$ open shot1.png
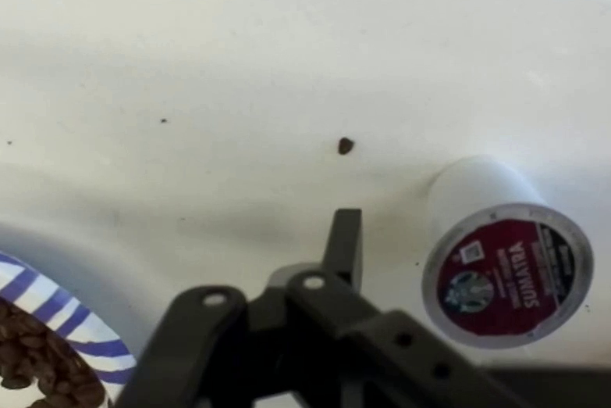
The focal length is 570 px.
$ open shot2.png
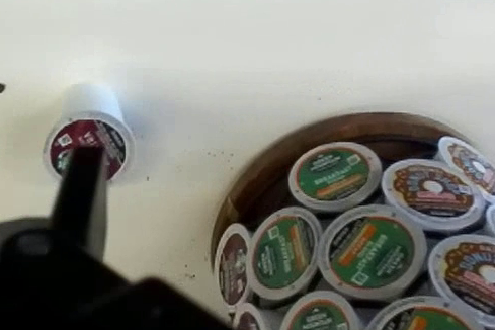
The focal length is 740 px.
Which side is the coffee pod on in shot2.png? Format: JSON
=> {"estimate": "left"}
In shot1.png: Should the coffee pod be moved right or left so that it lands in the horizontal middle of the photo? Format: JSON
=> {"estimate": "left"}
